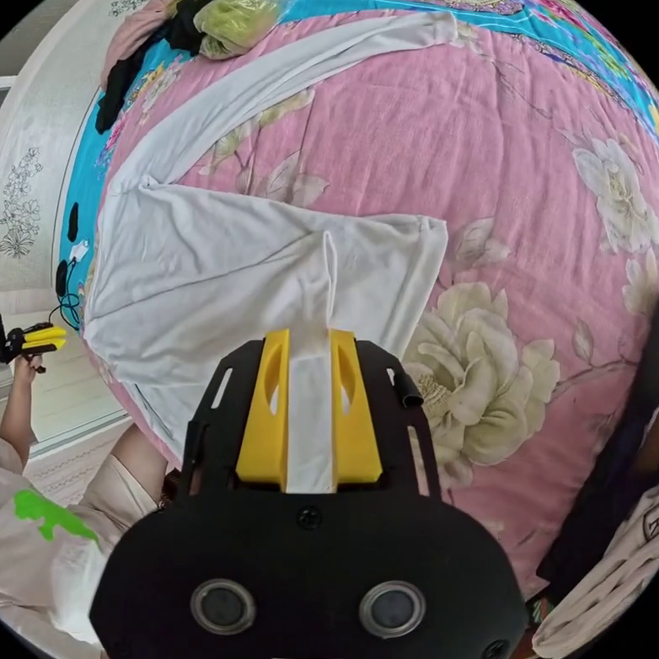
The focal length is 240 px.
1. Could you check which is nearer to the camera, the spot at pixel <462, 370> or the spot at pixel <179, 180>?
the spot at pixel <462, 370>
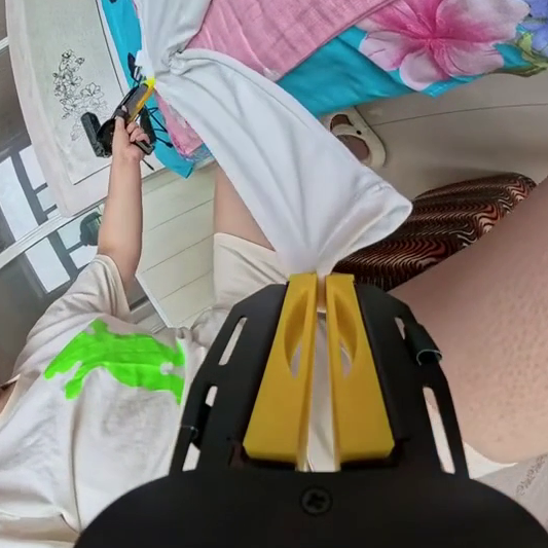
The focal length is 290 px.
2. Could you check which is nearer to the camera, the spot at pixel <362, 405> or the spot at pixel <106, 57>?
the spot at pixel <362, 405>
